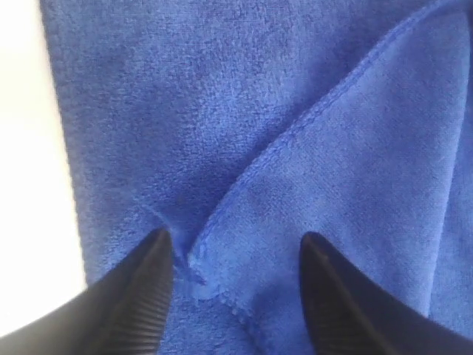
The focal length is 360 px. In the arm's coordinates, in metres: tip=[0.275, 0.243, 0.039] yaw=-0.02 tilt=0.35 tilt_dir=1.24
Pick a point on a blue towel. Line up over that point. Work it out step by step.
Blue towel: at (242, 126)
Where the gripper would land: (226, 240)
Error right in the image ≈ 0.005 m
Error up in the image ≈ 0.046 m
Image right, in the arm's axes = (cos(yaw), sin(yaw)) = (cos(-0.02), sin(-0.02)) = (1.000, -0.020)
Image up, in the arm's axes = (-sin(yaw), cos(yaw)) = (0.020, 1.000)
Move = error right × image right + error up × image up = 0.005 × (1.000, -0.020) + 0.046 × (0.020, 1.000) = (0.006, 0.046) m
Target = tip + move = (0.275, 0.243) + (0.006, 0.046) = (0.281, 0.289) m
Length of the move = √(0.006² + 0.046²) = 0.046 m
Lined up to begin with (within 0.02 m)? 0.046 ≥ 0.02, so no
